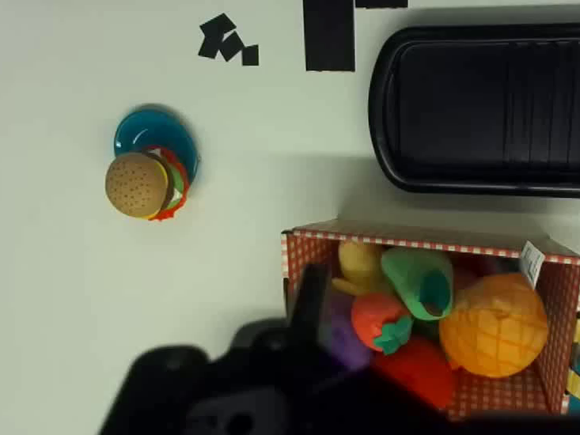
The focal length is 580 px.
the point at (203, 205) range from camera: 67cm
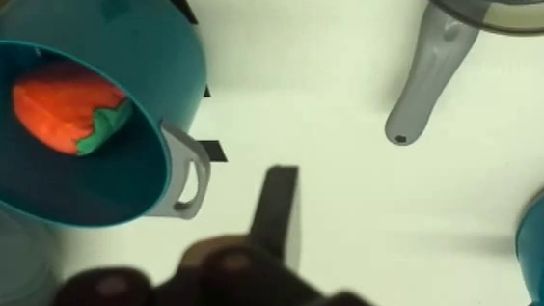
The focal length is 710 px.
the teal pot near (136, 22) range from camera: 33cm
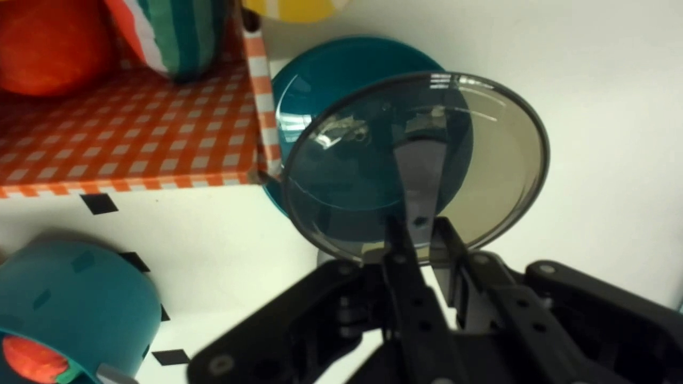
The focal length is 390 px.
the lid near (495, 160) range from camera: 16cm
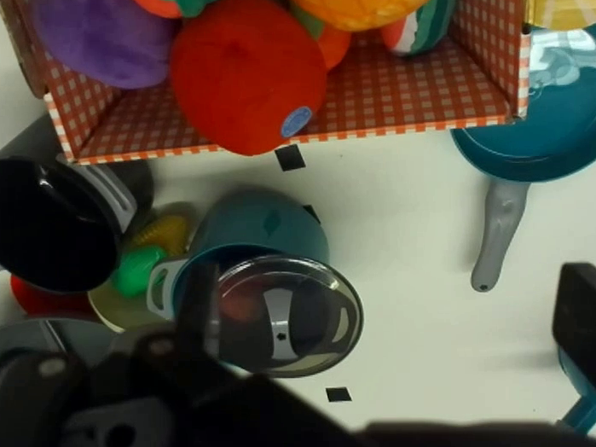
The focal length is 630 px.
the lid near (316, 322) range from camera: 44cm
